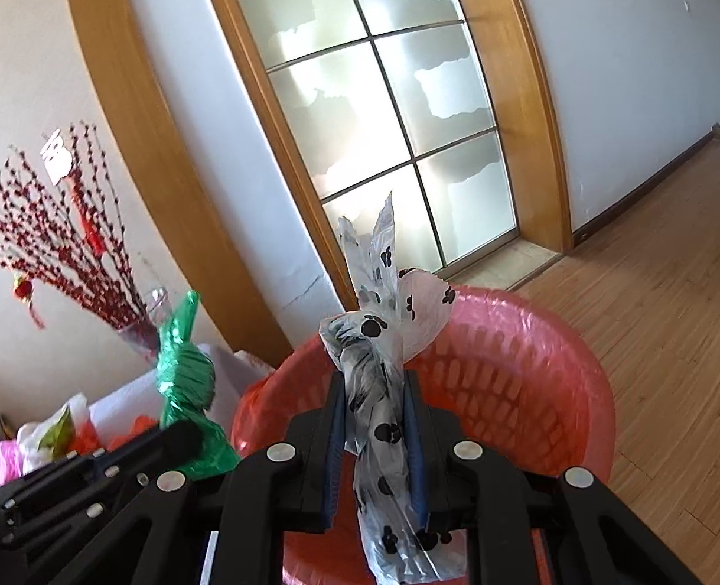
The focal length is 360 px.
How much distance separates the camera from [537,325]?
0.888 feet

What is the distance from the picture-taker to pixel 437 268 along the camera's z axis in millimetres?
1614

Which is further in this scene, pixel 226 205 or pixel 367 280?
pixel 226 205

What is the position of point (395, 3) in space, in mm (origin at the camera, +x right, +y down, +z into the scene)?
(123, -1109, 1075)

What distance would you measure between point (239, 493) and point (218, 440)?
10.8cm

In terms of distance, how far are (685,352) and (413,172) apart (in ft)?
3.979

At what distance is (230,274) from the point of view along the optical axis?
95.5 centimetres

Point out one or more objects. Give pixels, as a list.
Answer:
- honey-coloured wood floor (701, 380)

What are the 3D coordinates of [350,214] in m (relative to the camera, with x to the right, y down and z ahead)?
(-0.037, -0.294, 1.362)

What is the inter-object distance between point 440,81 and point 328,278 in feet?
3.045

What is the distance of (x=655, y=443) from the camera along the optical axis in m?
0.655

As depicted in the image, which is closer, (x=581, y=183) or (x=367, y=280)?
(x=367, y=280)

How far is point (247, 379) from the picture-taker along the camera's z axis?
47.4 cm

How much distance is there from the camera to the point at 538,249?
5.151 ft

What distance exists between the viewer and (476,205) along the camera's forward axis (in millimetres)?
1559

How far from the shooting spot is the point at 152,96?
70.4cm

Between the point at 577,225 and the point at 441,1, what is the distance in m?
1.166

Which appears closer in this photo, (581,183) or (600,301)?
(600,301)
